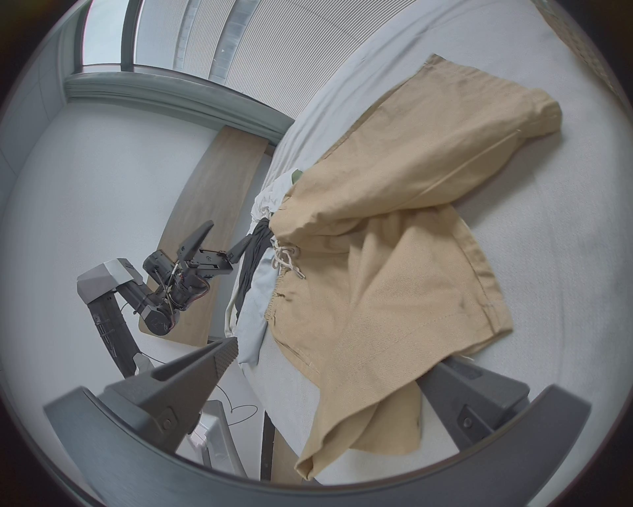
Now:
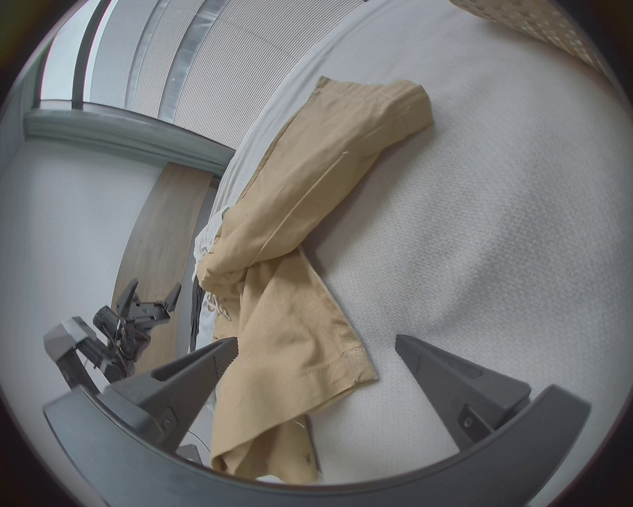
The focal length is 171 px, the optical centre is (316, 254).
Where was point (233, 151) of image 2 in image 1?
[292, 119]
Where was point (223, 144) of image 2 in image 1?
[281, 112]
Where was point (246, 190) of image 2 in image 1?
[330, 151]
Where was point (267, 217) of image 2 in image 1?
[437, 162]
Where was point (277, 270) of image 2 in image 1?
[415, 221]
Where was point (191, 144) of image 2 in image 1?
[250, 109]
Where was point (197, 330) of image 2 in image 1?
[249, 287]
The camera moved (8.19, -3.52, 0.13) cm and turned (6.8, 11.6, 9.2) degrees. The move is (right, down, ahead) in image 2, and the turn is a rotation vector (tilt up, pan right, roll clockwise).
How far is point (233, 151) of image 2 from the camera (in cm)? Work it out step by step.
In image 1: (292, 119)
Lens distortion: too large to triangulate
Depth: about 108.6 cm
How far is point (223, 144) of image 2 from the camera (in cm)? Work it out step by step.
In image 1: (281, 112)
Lens distortion: too large to triangulate
Depth: about 105.5 cm
